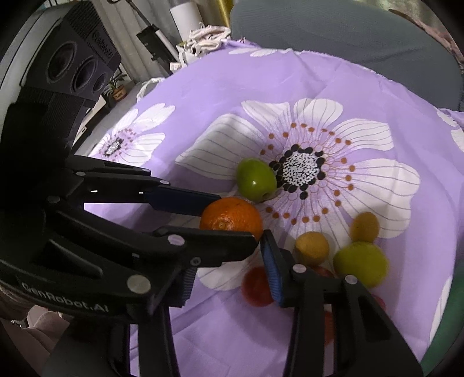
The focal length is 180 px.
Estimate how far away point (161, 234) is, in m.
0.068
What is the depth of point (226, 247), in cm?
8.1
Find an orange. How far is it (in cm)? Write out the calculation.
Position in the image: (228, 214)
Edge pixels: (203, 210), (262, 222)
Size in the image = √((262 - 203)² + (222 - 210)²) = 60 px
Physical size ≈ 3.8 cm
Depth = focal length × physical size / size in the image = 180 × 3.8 / 60 = 11.4 cm
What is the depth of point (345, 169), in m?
0.133
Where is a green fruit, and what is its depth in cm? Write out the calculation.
Position in the image: (257, 182)
Edge pixels: (250, 158), (261, 201)
Size in the image = √((261 - 250)² + (201 - 158)²) = 44 px
Physical size ≈ 3.7 cm
Depth = focal length × physical size / size in the image = 180 × 3.7 / 44 = 15.1 cm
